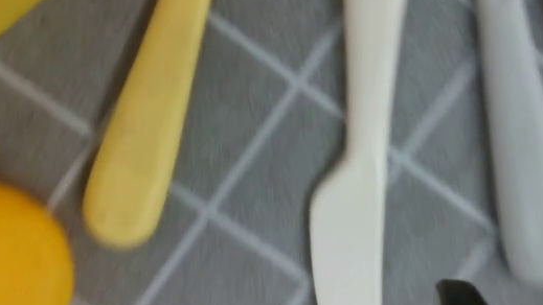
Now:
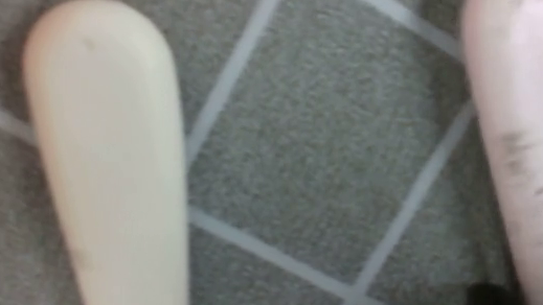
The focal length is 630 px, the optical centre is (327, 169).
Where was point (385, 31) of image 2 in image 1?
out of view
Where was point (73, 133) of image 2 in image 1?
out of view
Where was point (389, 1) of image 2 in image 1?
out of view
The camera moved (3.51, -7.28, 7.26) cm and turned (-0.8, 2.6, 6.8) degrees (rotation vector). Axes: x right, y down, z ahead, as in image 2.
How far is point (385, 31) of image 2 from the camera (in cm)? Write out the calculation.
Same point in image 1: out of view, so can't triangulate
Depth ≈ 10.6 cm
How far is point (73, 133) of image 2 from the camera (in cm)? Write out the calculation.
Same point in image 1: out of view, so can't triangulate
Depth ≈ 9.8 cm
